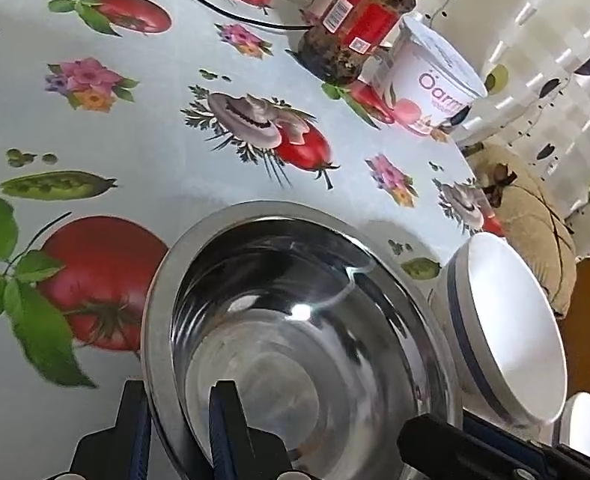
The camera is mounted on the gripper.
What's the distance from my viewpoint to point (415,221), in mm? 365 mm
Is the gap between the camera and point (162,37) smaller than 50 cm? yes
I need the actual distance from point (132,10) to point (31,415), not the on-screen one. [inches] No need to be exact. 13 in
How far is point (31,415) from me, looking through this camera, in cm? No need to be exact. 14 cm
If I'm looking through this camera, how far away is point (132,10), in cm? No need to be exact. 33 cm
